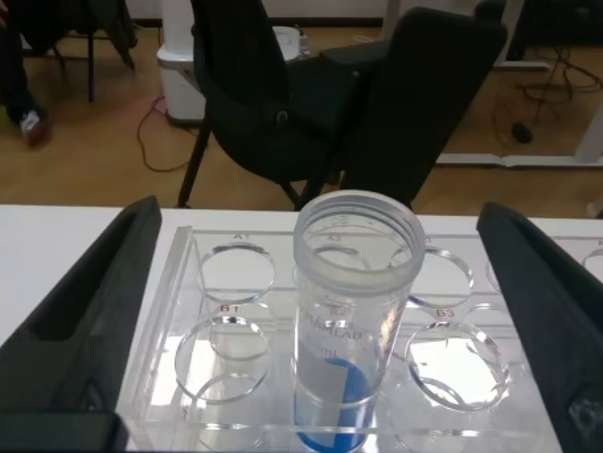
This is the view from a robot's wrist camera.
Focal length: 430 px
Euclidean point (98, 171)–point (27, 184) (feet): 0.8
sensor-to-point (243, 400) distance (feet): 0.6
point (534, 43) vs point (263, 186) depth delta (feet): 3.5
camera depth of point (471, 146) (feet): 5.7
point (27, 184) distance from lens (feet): 4.8
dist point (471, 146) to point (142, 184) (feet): 4.2
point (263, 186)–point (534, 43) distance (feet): 6.8
